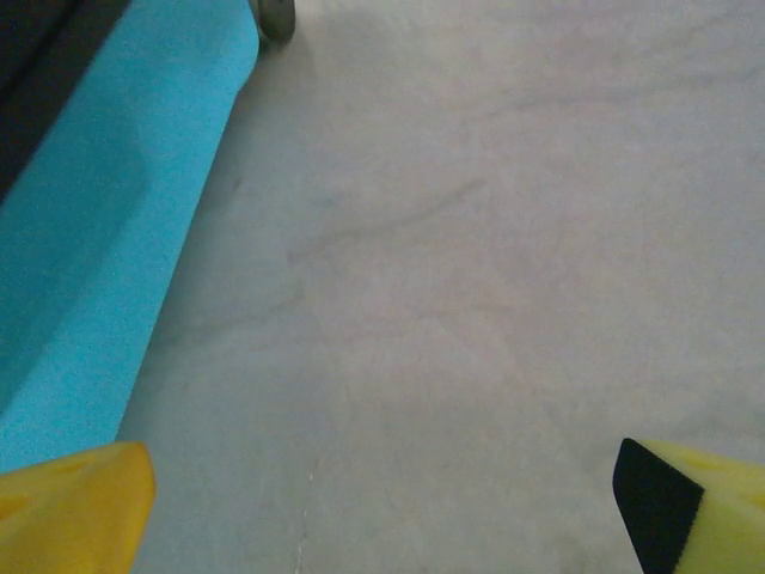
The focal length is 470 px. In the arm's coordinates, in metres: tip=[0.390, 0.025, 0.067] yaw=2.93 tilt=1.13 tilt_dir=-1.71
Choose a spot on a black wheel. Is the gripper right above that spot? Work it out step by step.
Black wheel: at (271, 24)
Spot straight below the gripper: (413, 526)
Gap right in the image ≈ -0.077 m
Gap up in the image ≈ 0.303 m
Image right, in the arm's axes = (cos(yaw), sin(yaw)) = (cos(2.93), sin(2.93)) = (-0.978, 0.210)
Image up, in the arm's axes = (-sin(yaw), cos(yaw)) = (-0.210, -0.978)
Move = gap right × image right + gap up × image up = -0.077 × (-0.978, 0.210) + 0.303 × (-0.210, -0.978) = (0.012, -0.313) m
Target = tip + move = (0.390, 0.025) + (0.012, -0.313) = (0.402, -0.288) m
Length of the move = √(0.012² + (-0.313)²) = 0.313 m
Lined up (within 0.02 m)? 0.313 ≥ 0.02, so no
